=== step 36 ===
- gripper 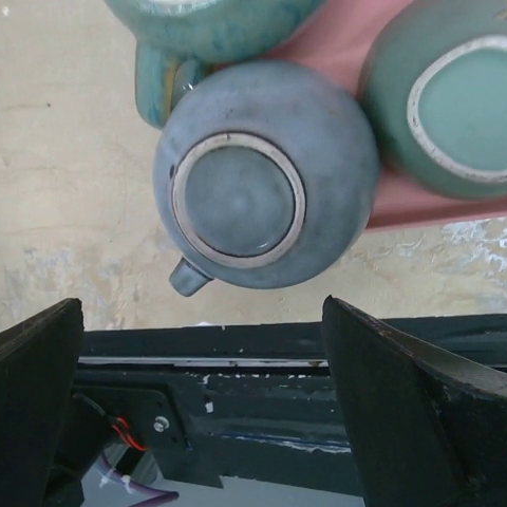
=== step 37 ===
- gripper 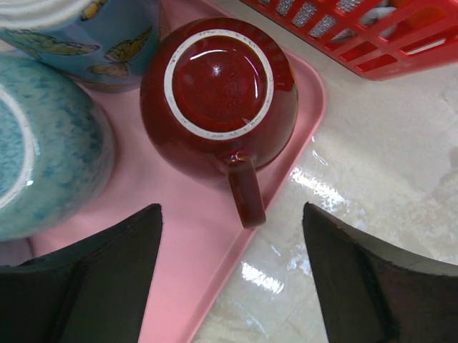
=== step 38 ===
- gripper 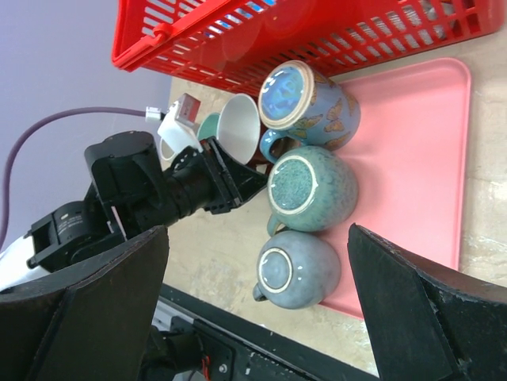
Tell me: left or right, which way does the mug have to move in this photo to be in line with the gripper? Left.
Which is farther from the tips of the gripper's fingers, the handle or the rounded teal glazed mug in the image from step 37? The rounded teal glazed mug.
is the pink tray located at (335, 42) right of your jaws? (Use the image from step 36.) Yes.
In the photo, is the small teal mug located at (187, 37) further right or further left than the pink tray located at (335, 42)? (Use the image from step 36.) Left.
